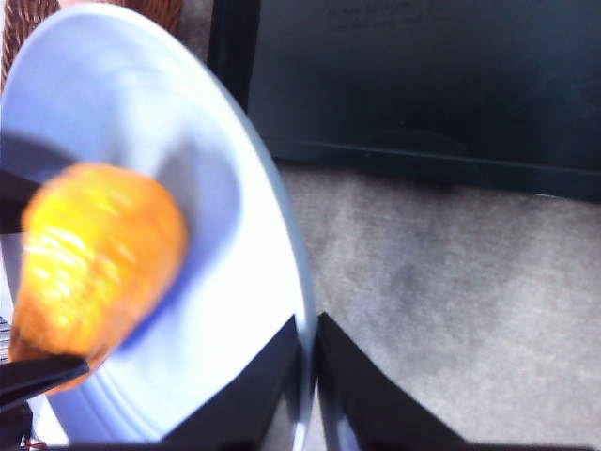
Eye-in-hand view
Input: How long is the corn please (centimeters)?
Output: 6.7 cm
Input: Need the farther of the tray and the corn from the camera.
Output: The tray
